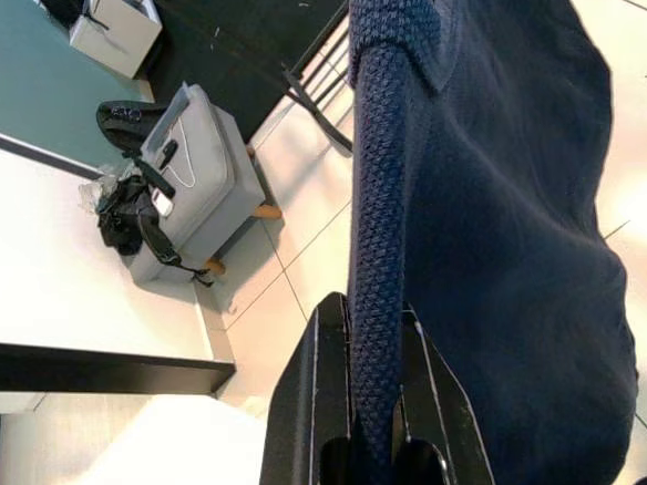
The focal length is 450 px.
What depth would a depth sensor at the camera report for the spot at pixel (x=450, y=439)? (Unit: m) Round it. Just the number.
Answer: 0.06
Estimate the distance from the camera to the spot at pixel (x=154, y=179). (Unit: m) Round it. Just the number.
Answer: 1.31
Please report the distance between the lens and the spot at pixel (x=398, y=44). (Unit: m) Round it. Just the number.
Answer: 0.07
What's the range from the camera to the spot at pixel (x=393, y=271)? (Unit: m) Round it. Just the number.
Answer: 0.07
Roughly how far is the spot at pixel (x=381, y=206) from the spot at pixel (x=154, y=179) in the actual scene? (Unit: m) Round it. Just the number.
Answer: 1.35
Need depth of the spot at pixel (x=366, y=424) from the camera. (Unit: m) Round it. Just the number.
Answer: 0.07
